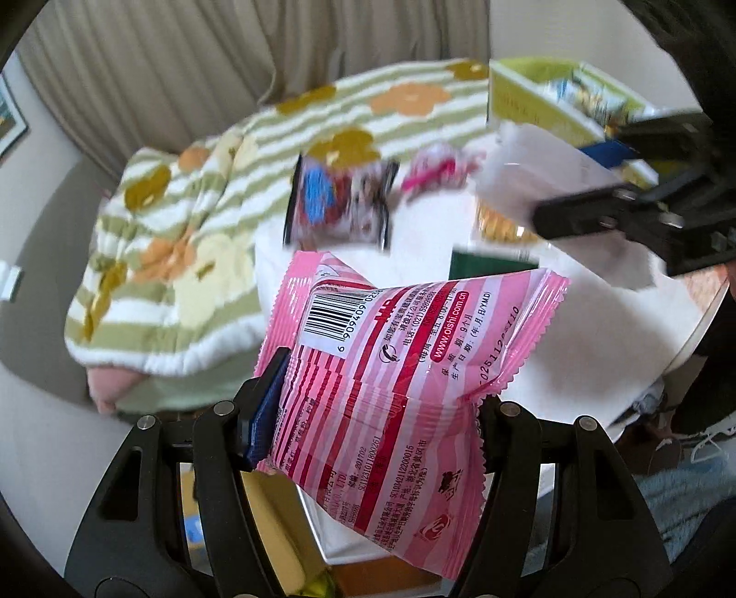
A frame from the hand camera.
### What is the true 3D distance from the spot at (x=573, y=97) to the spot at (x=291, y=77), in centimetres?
123.5 cm

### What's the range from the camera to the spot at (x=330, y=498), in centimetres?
6.0 cm

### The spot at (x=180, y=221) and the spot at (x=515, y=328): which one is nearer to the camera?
the spot at (x=515, y=328)

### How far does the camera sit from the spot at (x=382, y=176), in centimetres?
30.6 cm

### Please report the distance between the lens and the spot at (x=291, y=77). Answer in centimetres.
103.6 cm

